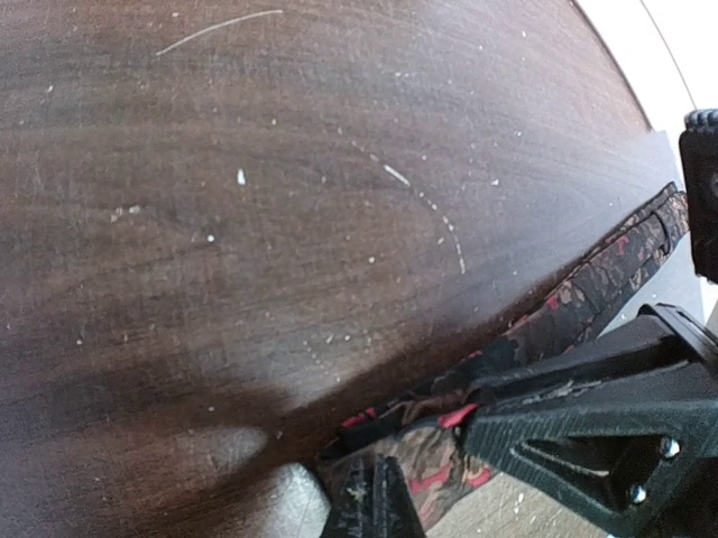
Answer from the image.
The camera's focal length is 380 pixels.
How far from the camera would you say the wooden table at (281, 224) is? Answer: Roughly 11.4cm.
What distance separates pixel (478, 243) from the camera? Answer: Roughly 16.1cm.
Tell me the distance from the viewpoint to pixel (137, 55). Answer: Roughly 9.2cm.
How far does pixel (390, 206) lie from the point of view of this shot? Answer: Roughly 13.8cm.
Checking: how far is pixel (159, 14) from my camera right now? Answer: Roughly 9.6cm.
